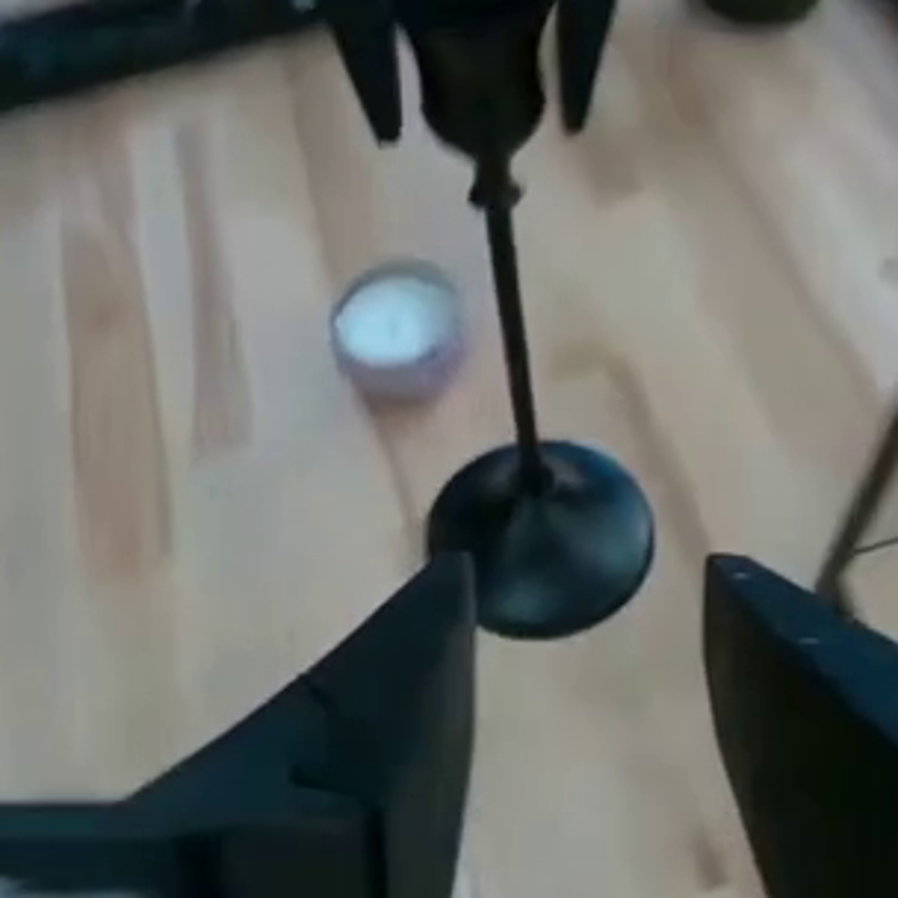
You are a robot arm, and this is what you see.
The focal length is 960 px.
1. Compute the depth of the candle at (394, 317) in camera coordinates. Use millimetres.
434 mm
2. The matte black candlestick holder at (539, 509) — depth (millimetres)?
259 mm
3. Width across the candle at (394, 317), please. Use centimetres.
5.8 cm
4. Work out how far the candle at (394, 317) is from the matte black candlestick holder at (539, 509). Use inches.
7.9 in
